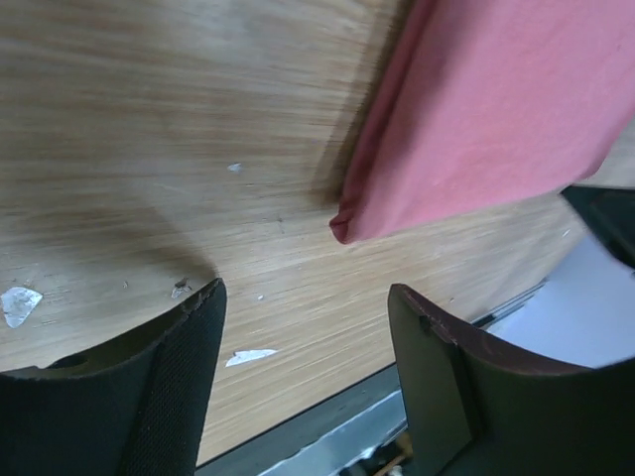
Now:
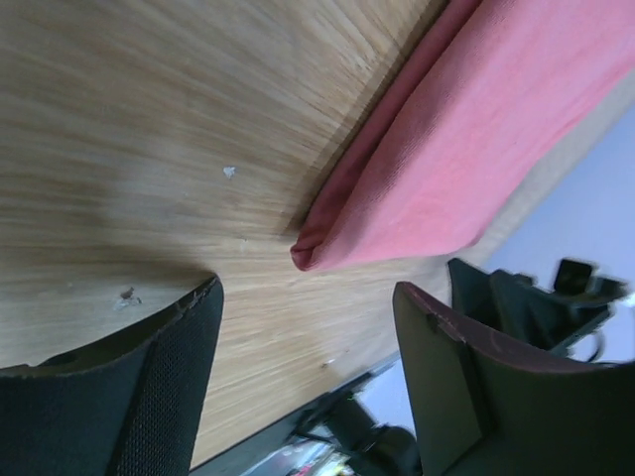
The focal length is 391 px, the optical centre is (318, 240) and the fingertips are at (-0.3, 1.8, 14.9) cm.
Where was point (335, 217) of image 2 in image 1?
[362, 189]
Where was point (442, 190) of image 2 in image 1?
[502, 134]
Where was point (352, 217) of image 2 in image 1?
[378, 188]
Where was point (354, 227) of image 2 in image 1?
[383, 197]
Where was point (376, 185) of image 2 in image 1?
[397, 152]
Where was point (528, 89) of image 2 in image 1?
out of view
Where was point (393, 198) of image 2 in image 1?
[423, 160]
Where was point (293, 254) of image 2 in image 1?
[332, 228]
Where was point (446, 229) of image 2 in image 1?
[528, 171]
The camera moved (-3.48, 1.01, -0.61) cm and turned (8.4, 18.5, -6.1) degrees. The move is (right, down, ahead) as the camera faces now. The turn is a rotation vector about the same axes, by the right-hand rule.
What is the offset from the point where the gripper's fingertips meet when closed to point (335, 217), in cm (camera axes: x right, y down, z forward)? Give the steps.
In image 1: (362, 189)
Lens distortion: small
Corrected for the turn = (362, 189) rotated by (-8.4, -18.5, 6.1) degrees = (237, 245)
Shift in x = 237 − 335 = -98 px
Pixels from centre = 237 − 318 = -81 px
Depth = (focal length × move right − pixels from centre × move ahead) ÷ shift = (391 × (-3.48) − (-81) × (-0.61)) ÷ (-98) = (-1360.68 − 49.41) ÷ (-98) = -1410.09 ÷ (-98) = 14.4 cm
Right of the camera = (x − centre x) × depth ÷ focal length = (335 − 318) × 14.4 ÷ 391 = 0.6 cm
Down from the camera = (y − centre y) × depth ÷ focal length = (217 − 240) × 14.4 ÷ 391 = -0.8 cm
Offset = (right, down, depth) − fingertips = (0.6, -0.8, 14.4) − (-0.3, 1.8, 14.9) = (0.9, -2.6, -0.5) cm
Between the fingers? no
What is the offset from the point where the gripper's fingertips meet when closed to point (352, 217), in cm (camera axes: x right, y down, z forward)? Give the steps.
In image 1: (378, 188)
Lens distortion: small
Corrected for the turn = (378, 188) rotated by (-8.4, -18.5, 6.1) degrees = (253, 246)
Shift in x = 253 − 352 = -99 px
Pixels from centre = 253 − 318 = -65 px
Depth = (focal length × move right − pixels from centre × move ahead) ÷ shift = (391 × (-3.48) − (-65) × (-0.61)) ÷ (-99) = (-1360.68 − 39.65) ÷ (-99) = -1400.33 ÷ (-99) = 14.1 cm
Right of the camera = (x − centre x) × depth ÷ focal length = (352 − 318) × 14.1 ÷ 391 = 1.2 cm
Down from the camera = (y − centre y) × depth ÷ focal length = (217 − 240) × 14.1 ÷ 391 = -0.8 cm
Offset = (right, down, depth) − fingertips = (1.2, -0.8, 14.1) − (-0.3, 1.8, 14.9) = (1.5, -2.6, -0.8) cm
Between the fingers? no
